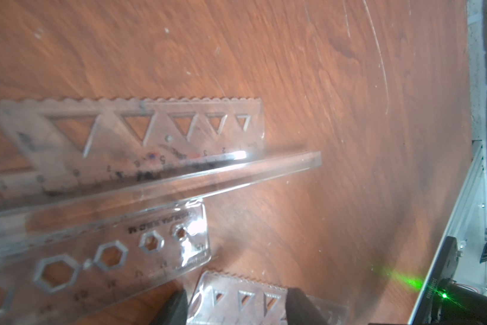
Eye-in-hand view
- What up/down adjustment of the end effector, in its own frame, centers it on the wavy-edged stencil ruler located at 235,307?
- 2.3 centimeters down
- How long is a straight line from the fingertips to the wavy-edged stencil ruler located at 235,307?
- around 2.4 centimeters
